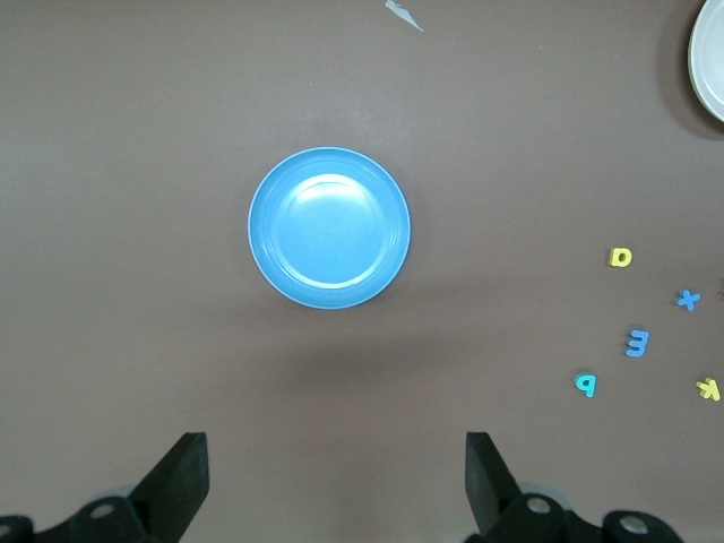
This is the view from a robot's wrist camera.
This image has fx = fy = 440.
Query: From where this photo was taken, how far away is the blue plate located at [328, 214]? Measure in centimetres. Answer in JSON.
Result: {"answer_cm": 55}
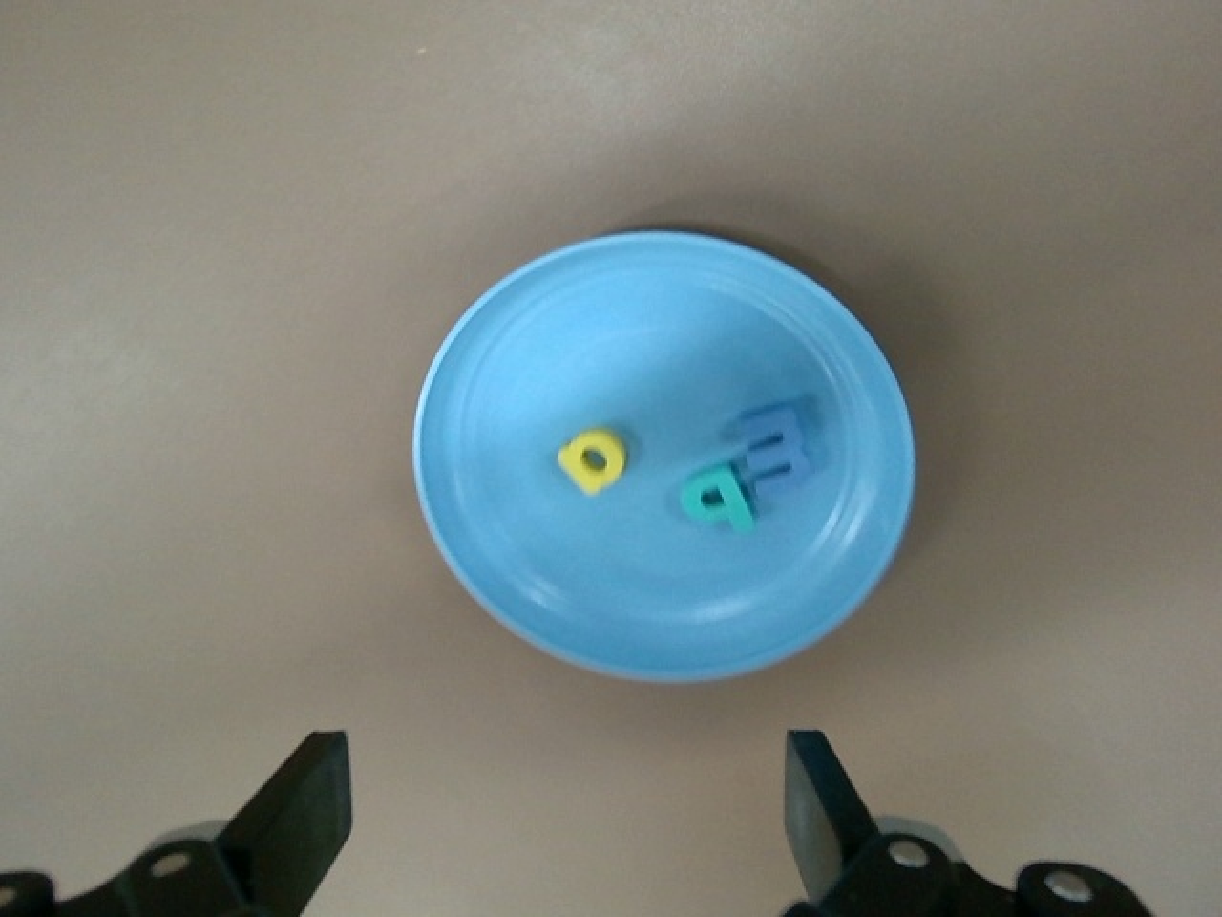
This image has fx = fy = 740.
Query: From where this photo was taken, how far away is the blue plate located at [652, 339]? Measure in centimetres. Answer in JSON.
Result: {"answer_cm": 28}
